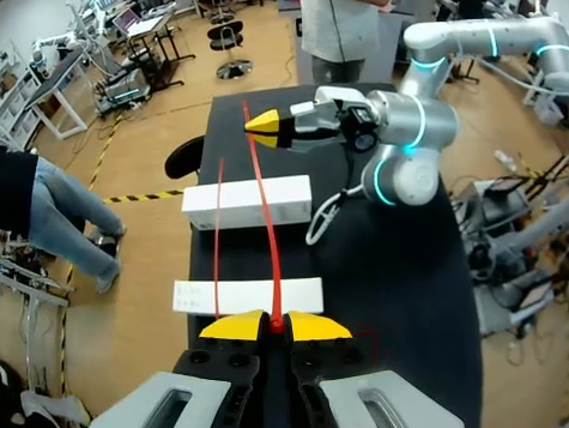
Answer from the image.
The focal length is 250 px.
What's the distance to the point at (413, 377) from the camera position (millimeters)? 417 millimeters.
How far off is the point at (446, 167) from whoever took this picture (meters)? It's 1.537 meters away.
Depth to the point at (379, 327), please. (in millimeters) Depth: 480 millimeters.
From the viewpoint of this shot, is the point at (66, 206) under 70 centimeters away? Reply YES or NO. NO
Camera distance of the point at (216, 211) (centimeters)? The depth is 52.5 centimeters.
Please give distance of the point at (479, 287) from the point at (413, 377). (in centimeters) ~105.4 centimeters
